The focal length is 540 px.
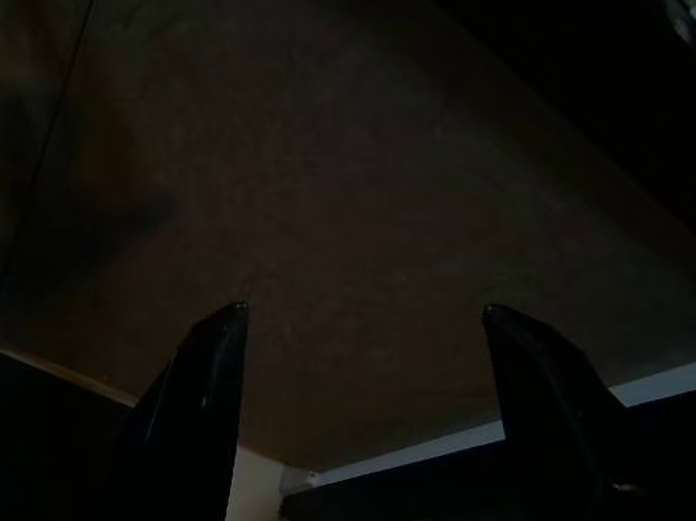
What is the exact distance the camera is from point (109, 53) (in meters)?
0.335

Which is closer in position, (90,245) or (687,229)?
(687,229)

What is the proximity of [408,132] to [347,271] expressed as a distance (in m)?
0.152

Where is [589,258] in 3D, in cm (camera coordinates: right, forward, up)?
(17.8, 40.2, 0.2)

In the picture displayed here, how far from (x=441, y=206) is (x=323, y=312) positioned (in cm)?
17.7

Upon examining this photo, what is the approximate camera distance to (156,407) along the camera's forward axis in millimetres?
78

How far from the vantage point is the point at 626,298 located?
427 mm

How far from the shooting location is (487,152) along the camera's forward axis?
352mm

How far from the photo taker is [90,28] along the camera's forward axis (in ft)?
1.061

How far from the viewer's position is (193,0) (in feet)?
1.003

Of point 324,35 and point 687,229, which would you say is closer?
point 324,35

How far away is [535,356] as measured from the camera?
90mm

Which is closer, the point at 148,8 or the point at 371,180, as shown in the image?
the point at 148,8

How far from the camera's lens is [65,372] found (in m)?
0.752

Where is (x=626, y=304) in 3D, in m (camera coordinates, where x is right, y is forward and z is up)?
(0.219, 0.431, -0.035)

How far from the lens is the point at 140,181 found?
423 mm

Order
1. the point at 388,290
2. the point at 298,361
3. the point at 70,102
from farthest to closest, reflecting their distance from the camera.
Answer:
the point at 298,361
the point at 388,290
the point at 70,102

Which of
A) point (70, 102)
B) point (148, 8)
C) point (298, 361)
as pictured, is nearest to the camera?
point (148, 8)

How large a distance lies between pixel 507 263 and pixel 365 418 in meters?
0.329

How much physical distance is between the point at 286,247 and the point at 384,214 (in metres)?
0.097

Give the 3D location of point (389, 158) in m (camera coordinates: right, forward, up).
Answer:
(0.029, 0.370, 0.071)

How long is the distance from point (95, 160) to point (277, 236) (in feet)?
0.509

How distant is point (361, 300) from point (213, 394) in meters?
0.407
